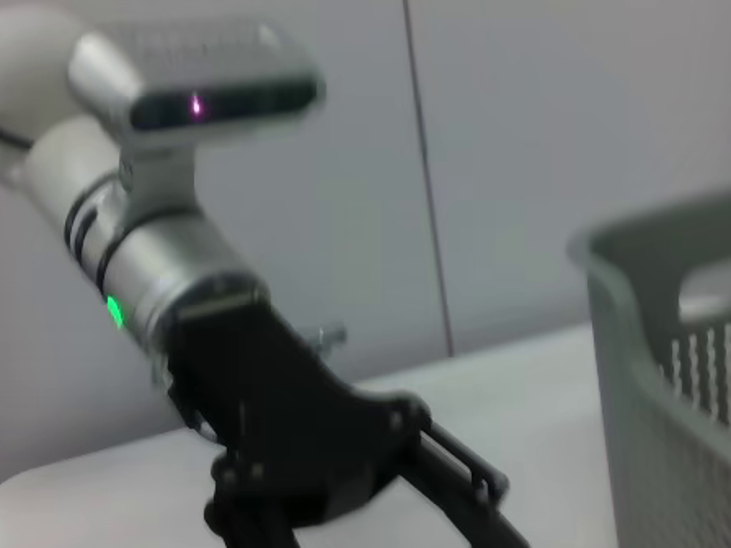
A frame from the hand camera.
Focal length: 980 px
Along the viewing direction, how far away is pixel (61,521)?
63.5 centimetres

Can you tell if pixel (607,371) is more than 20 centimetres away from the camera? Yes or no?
yes

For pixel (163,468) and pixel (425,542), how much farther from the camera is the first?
11.9 centimetres

